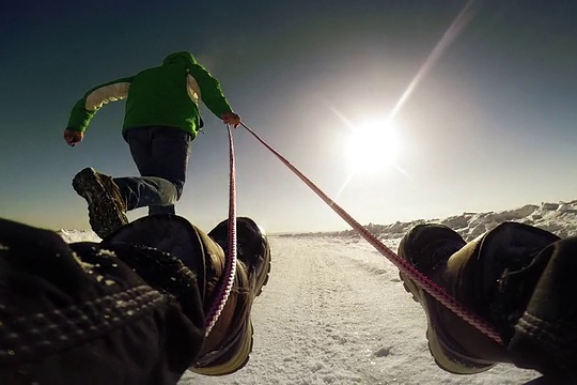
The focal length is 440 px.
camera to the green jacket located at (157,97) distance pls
about 2.71 m
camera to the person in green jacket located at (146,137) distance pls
about 2.71 m
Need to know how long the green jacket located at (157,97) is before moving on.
about 0.94 m
